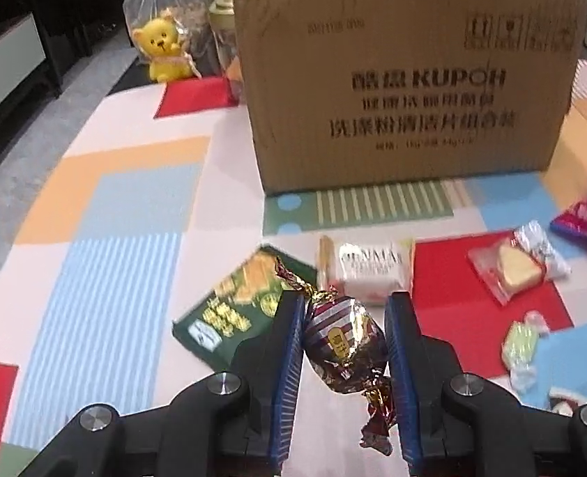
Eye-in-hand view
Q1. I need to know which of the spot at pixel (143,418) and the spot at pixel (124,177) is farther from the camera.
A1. The spot at pixel (124,177)

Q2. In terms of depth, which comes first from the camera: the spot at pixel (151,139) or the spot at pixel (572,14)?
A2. The spot at pixel (572,14)

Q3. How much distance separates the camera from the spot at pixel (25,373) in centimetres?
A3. Approximately 23.3 cm

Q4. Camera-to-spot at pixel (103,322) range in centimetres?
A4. Approximately 25.7 cm

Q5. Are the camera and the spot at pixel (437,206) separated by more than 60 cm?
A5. No

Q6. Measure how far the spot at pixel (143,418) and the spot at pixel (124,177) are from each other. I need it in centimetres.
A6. Approximately 32.8 cm

